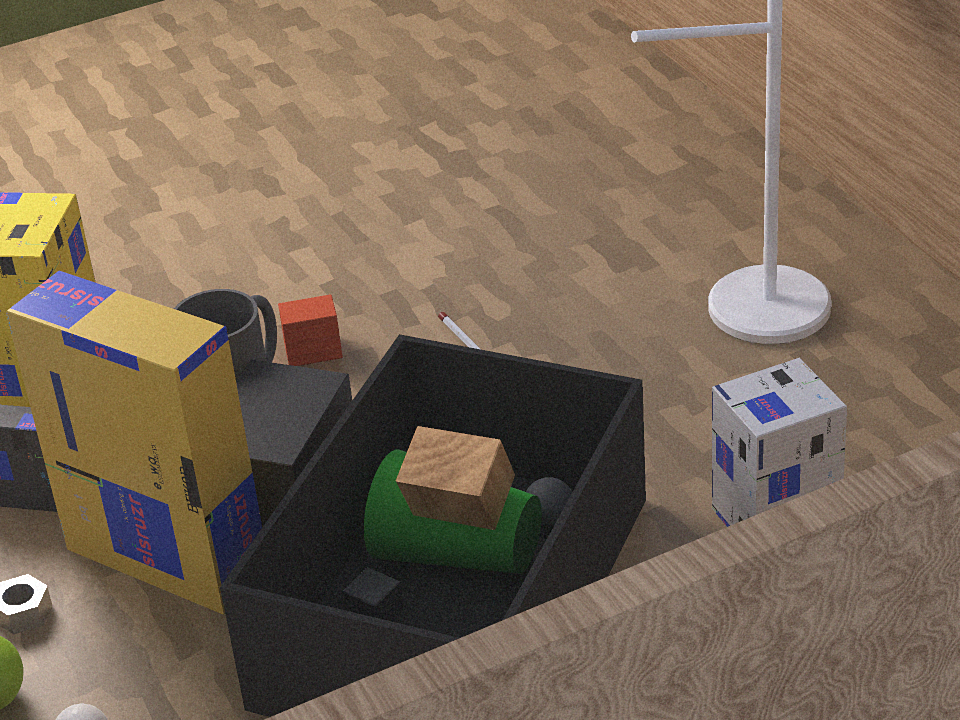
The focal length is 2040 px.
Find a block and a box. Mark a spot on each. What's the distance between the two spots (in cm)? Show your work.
Block: pixel (456, 477), depth ≈ 145.4 cm
Box: pixel (774, 439), depth ≈ 147.3 cm
Offset across the image ≈ 23.1 cm
Depth offset = 147.3 − 145.4 = 1.9 cm
Total distance = √(offset across the image² + depth offset²) = √(23.1² + 1.9²) = 23.2 cm
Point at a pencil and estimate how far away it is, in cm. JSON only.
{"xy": [457, 330], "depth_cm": 178.8}
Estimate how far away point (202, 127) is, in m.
2.116
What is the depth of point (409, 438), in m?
1.640
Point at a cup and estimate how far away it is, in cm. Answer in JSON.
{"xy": [445, 537], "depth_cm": 149.8}
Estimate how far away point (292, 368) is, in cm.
163.2
